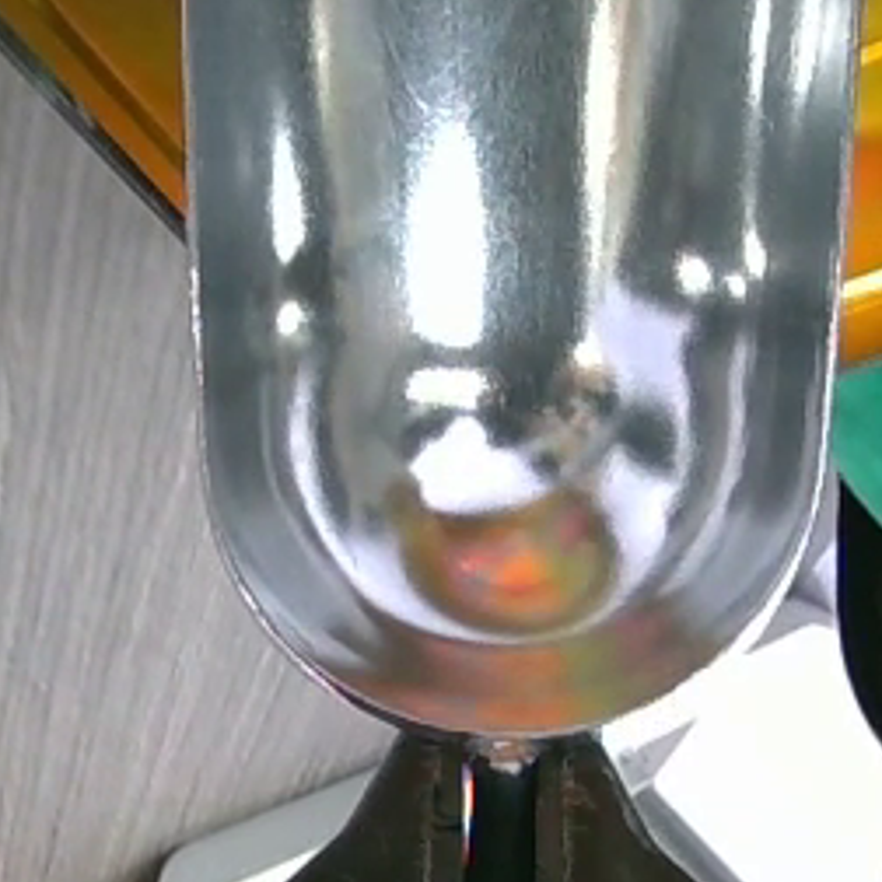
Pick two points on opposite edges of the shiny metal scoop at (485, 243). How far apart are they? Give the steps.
True span ≈ 4.9 cm
Opposite edges: (190, 243), (841, 243)
Span in pixels = 841 − 190 = 651 px
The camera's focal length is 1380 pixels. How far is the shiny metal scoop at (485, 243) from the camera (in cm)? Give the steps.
Depth = focal length × true span ÷ span in pixels = 1380 × 4.9 ÷ 651 = 10.4 cm
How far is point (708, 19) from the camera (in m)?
0.10
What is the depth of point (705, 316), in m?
0.10
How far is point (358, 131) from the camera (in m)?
0.10
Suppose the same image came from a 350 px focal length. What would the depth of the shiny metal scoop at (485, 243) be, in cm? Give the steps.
Depth = focal length × true span ÷ span in pixels = 350 × 4.9 ÷ 651 = 2.6 cm
